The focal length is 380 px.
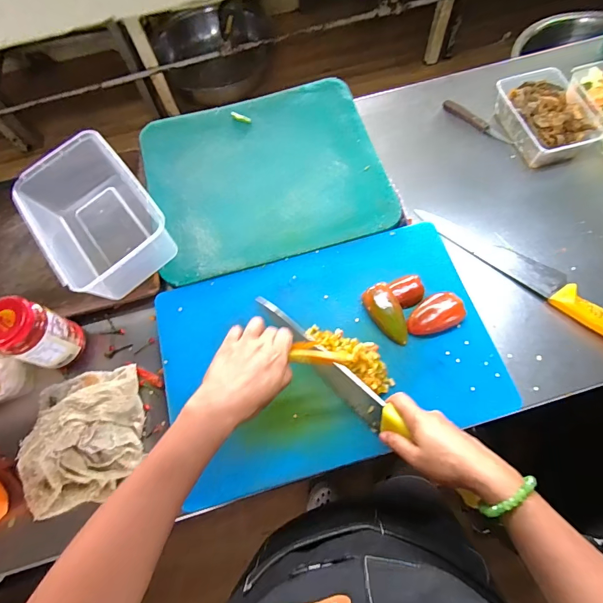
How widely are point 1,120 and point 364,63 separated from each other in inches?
68.50

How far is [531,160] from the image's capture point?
62.2 centimetres

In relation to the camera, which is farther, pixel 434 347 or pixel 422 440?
pixel 434 347

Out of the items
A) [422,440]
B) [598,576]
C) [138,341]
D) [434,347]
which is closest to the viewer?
[598,576]

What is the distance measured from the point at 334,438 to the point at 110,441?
28.5 cm

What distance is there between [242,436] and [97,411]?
190 mm

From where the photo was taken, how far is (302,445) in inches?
19.15

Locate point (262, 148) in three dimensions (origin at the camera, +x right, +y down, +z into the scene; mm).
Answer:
(-68, -269, 657)

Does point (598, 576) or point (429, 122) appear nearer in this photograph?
point (598, 576)

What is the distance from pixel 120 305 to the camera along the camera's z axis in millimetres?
584

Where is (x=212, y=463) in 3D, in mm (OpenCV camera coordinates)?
(-110, 202, 476)

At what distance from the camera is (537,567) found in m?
0.31

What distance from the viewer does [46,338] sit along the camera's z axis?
48.9 cm

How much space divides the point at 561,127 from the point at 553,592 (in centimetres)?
64.0

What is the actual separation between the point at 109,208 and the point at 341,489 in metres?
0.99

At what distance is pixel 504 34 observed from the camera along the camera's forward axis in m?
1.82

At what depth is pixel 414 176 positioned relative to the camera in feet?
2.14

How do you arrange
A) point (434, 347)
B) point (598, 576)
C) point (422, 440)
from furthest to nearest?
point (434, 347) > point (422, 440) > point (598, 576)

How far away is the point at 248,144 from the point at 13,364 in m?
0.49

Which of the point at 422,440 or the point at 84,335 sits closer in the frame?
the point at 422,440

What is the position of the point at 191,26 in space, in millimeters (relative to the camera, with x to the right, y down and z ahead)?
(-541, -1360, 1847)

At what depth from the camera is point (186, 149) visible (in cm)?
66.0

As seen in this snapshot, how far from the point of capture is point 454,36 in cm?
177.2
